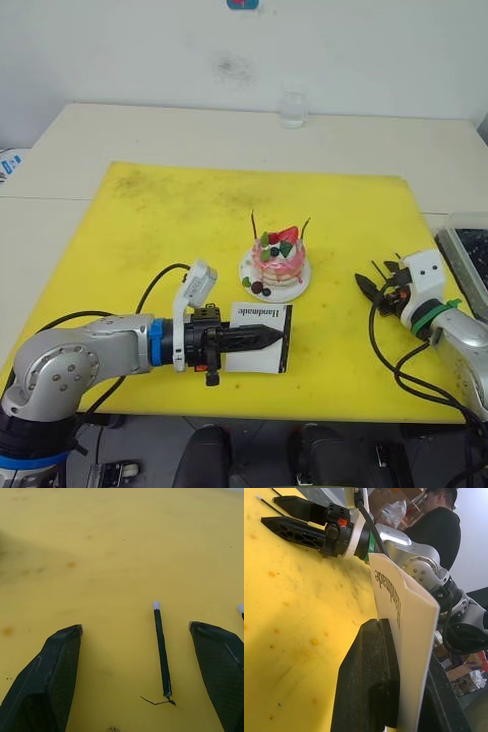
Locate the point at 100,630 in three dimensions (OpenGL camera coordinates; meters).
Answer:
(-0.012, -0.011, -0.108)

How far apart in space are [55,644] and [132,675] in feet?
0.13

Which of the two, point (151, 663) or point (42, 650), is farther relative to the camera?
point (151, 663)

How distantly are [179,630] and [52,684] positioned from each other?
73 millimetres

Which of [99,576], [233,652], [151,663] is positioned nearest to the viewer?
[233,652]

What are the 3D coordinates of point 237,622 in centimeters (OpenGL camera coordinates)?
(6.6, -0.7, -11.5)

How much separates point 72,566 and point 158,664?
9.3 centimetres

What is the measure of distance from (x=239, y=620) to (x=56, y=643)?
102 mm

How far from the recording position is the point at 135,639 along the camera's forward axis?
0.346 ft

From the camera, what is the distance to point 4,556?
0.488ft

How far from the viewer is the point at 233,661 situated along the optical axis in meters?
0.07

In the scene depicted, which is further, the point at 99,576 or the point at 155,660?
the point at 99,576

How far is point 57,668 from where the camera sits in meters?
0.07

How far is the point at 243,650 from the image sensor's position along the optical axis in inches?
2.77

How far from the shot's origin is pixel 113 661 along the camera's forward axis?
0.10 metres

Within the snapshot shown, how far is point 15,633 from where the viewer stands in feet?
0.34

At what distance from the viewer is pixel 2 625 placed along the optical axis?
0.11 metres

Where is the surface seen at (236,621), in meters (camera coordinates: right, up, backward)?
(0.066, -0.007, -0.115)

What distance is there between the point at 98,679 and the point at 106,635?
24mm

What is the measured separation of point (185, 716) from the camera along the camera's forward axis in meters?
0.08

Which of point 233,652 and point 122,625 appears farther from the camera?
point 122,625

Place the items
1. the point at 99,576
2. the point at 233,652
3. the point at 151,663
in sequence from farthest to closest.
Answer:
the point at 99,576, the point at 151,663, the point at 233,652
